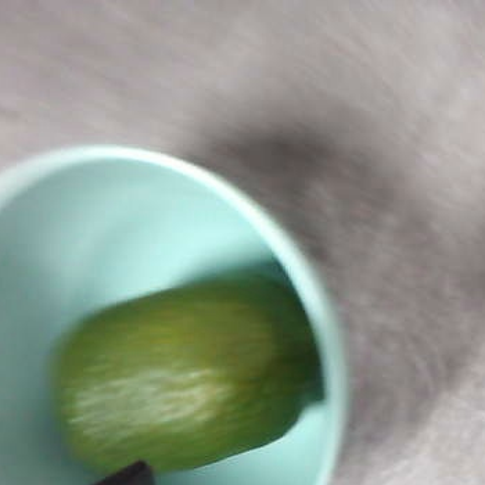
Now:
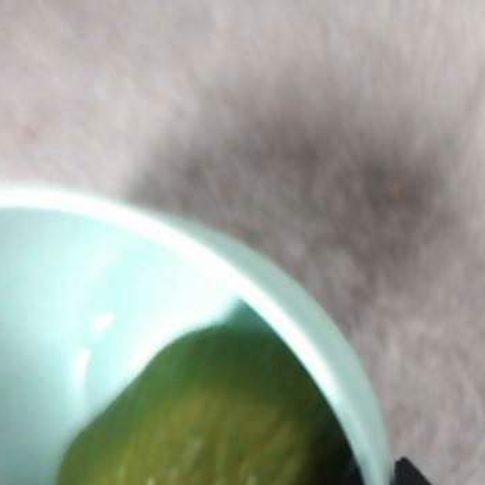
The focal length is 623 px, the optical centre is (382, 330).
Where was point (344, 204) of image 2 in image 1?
[323, 223]
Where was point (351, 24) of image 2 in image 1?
[328, 91]
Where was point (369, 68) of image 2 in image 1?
[341, 123]
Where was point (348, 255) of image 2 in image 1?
[326, 263]
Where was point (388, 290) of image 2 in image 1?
[357, 289]
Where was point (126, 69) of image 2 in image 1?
[162, 128]
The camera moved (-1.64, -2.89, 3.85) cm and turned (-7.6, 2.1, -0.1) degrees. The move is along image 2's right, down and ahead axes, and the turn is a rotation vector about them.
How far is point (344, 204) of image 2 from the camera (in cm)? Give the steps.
Same point in image 1: (323, 223)
Lens distortion: small
Without the rotation = (323, 223) rotated by (7.6, -2.1, 0.1) degrees = (298, 135)
Parallax in y = 135 − 204 = -69 px
Pixels from centre = 135 − 330 = -195 px
Depth = (focal length × move down − pixels from centre × move ahead) ÷ parallax = (623 × (-2.89) − (-195) × 3.85) ÷ (-69) = (-1800.47 − (-750.75)) ÷ (-69) = -1049.72 ÷ (-69) = 15.2 cm
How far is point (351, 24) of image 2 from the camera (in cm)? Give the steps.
Same point in image 1: (328, 91)
Lens distortion: small
Without the rotation = (328, 91) rotated by (7.6, -2.1, 0.1) degrees = (301, -11)
Parallax in x = 301 − 351 = -50 px
Pixels from centre = 301 − 382 = -81 px
Depth = (focal length × move right − pixels from centre × move ahead) ÷ parallax = (623 × (-1.64) − (-81) × 3.85) ÷ (-50) = (-1021.72 − (-311.85)) ÷ (-50) = -709.87 ÷ (-50) = 14.2 cm
